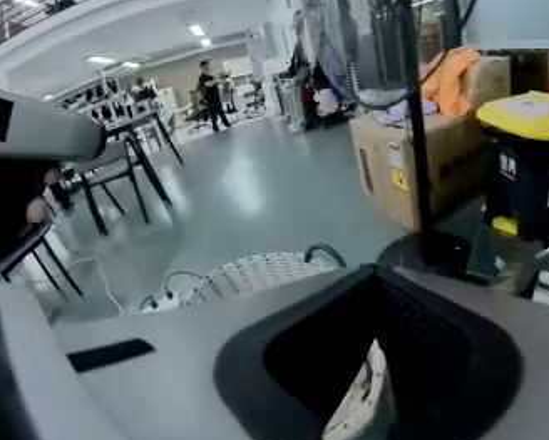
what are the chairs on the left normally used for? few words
sitting on
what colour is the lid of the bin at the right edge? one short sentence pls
The bin's lid is yellow.
Which is nearer to us in this shot, point x=529, y=119 or point x=497, y=216?
point x=529, y=119
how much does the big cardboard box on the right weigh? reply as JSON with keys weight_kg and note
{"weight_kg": null, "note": "can't tell the weight from a photo"}
